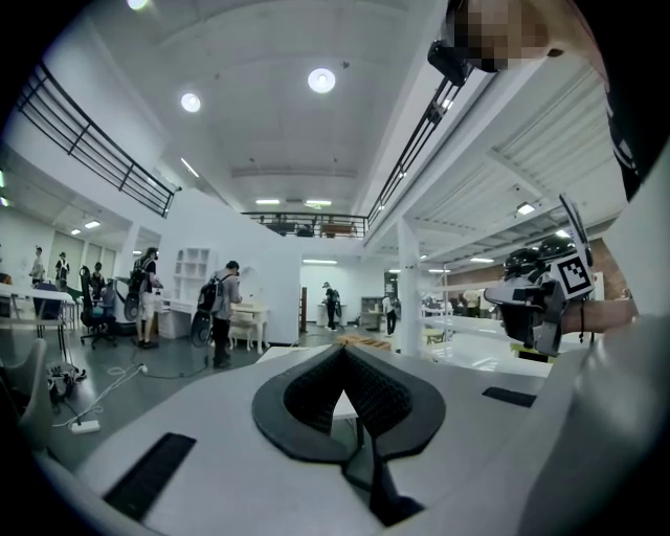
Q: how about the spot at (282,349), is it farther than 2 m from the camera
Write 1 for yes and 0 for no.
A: 0
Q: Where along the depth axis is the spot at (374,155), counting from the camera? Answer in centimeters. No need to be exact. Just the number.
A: 448
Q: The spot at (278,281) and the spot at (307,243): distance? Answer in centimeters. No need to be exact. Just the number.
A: 219
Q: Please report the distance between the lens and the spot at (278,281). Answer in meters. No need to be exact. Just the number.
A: 3.09
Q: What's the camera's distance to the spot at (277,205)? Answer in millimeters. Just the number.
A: 7944
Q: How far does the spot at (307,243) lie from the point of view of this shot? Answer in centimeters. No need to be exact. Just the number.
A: 501
